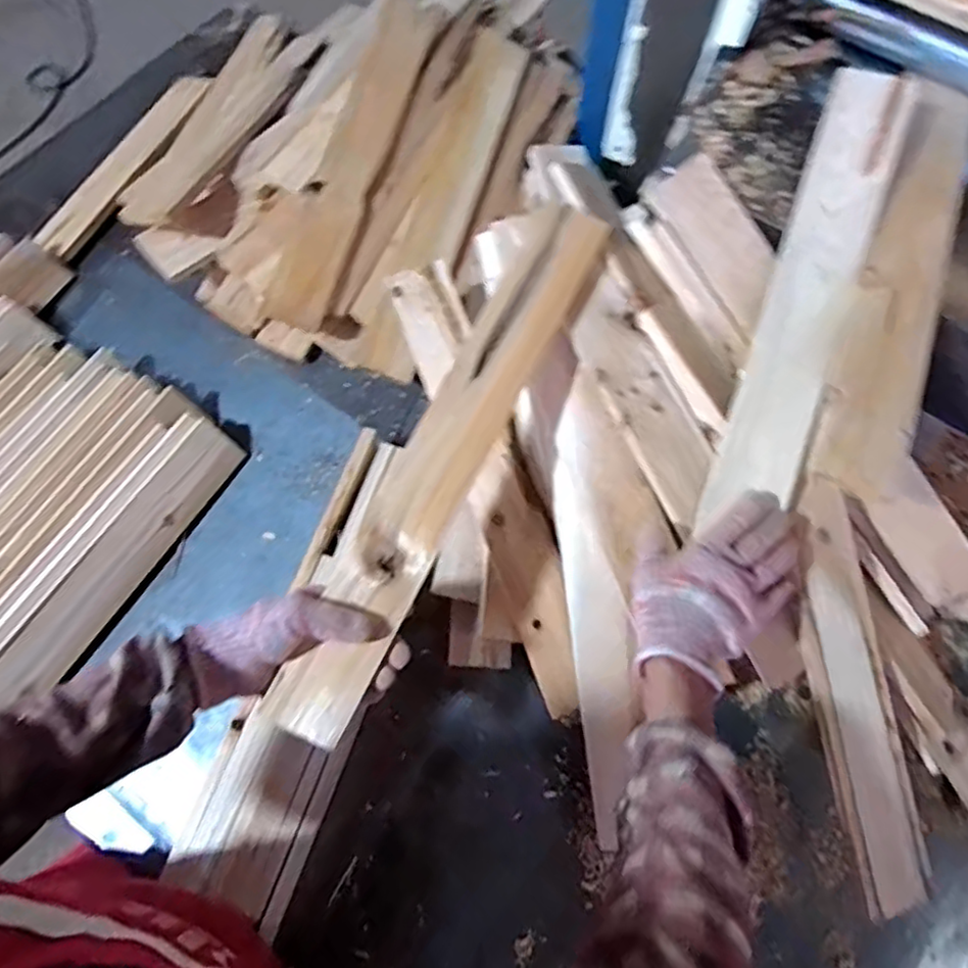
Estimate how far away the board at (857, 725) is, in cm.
59.8
